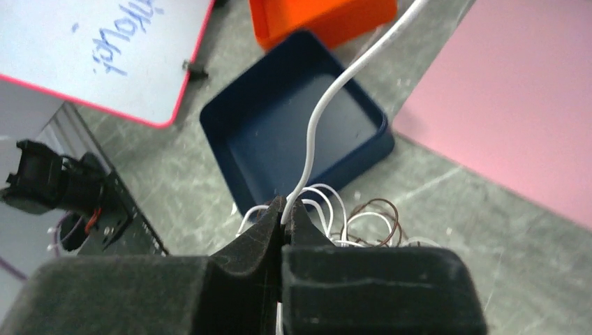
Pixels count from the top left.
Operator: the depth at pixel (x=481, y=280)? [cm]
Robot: 27 cm.
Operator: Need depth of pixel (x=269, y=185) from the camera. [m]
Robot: 0.39 m.
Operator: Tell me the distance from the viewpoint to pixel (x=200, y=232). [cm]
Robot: 41 cm.
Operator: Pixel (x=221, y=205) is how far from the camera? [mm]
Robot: 409 mm.
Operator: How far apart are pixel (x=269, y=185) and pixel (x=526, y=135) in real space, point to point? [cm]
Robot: 28 cm.
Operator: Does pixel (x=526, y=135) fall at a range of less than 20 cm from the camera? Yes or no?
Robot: No.
